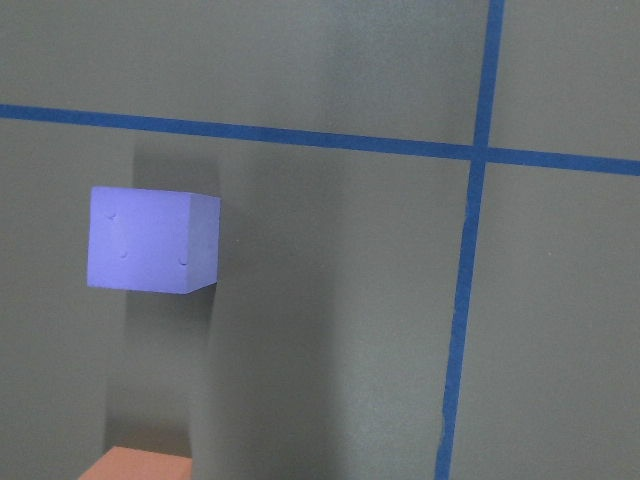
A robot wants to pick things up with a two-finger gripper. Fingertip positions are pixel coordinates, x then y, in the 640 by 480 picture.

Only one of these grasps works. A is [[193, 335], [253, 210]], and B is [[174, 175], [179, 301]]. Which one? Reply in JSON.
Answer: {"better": "B", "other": "slips"}

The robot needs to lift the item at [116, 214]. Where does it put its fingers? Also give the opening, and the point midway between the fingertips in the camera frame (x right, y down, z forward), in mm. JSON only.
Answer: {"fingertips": [[134, 298], [203, 179]], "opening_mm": 90, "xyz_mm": [-97, 1, 295]}

